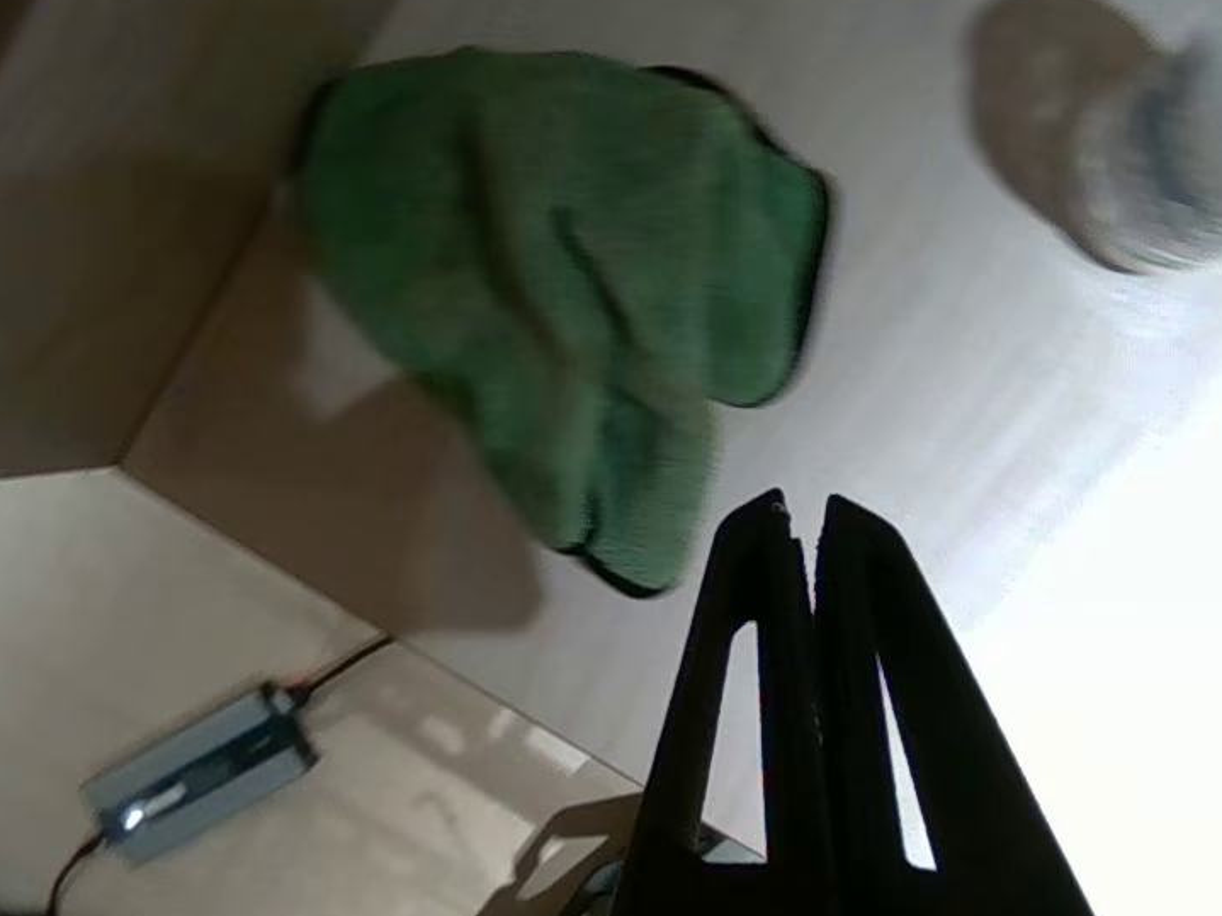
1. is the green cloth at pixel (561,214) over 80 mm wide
Yes
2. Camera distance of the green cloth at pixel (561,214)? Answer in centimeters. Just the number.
27.7
